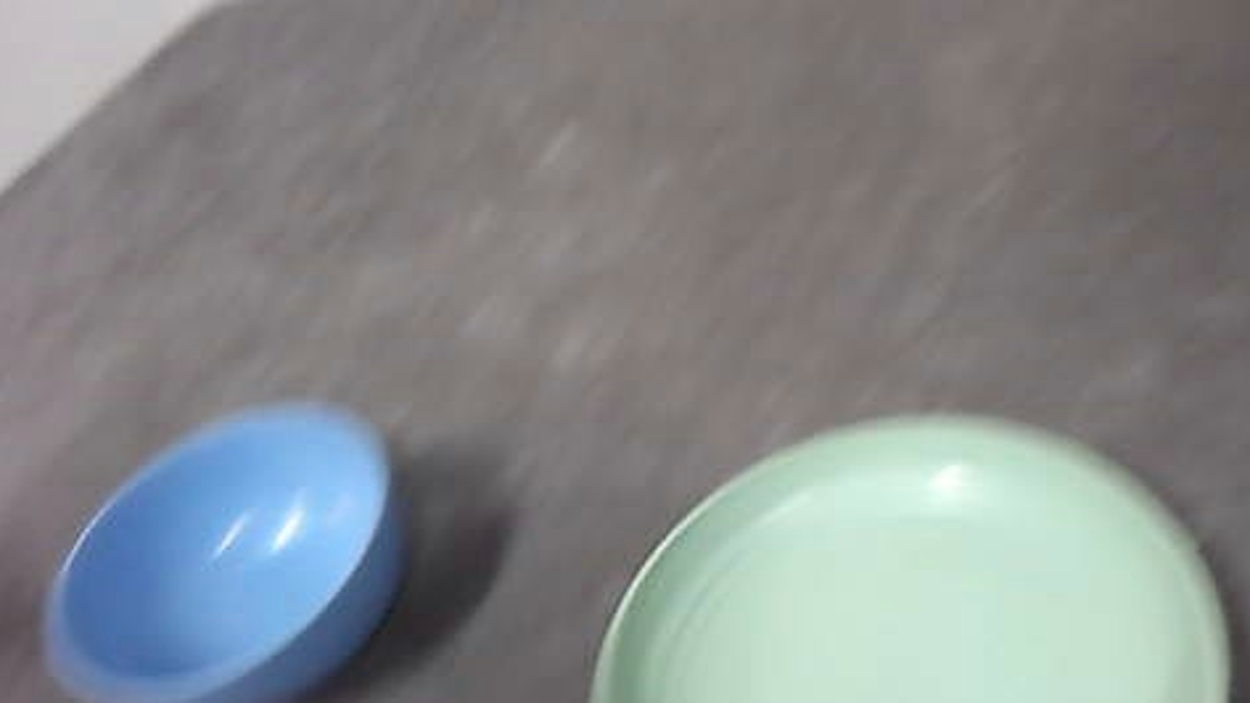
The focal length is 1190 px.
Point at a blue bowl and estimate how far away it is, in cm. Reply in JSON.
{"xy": [231, 561], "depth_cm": 51.0}
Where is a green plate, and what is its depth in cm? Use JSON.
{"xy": [923, 669], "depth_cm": 39.8}
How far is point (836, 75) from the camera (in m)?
0.644
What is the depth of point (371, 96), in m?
0.769
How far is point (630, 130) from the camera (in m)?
0.664
